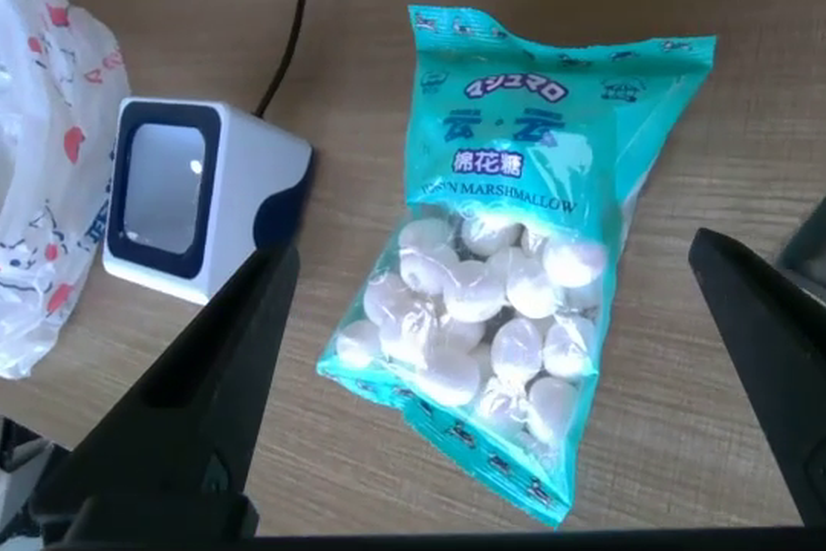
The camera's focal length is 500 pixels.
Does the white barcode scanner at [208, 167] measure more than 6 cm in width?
yes
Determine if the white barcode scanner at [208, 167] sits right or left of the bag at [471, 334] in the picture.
left
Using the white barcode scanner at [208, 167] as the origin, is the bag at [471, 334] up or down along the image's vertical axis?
down
